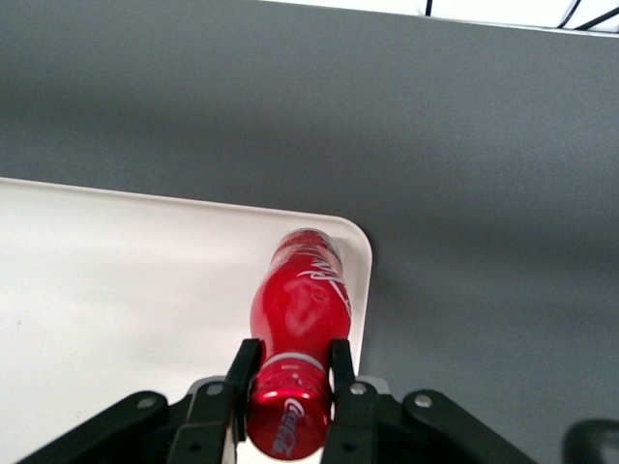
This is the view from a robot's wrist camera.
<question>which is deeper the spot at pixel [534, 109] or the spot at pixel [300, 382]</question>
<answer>the spot at pixel [534, 109]</answer>
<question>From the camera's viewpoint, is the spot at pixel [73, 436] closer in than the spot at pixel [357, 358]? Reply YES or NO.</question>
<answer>YES</answer>
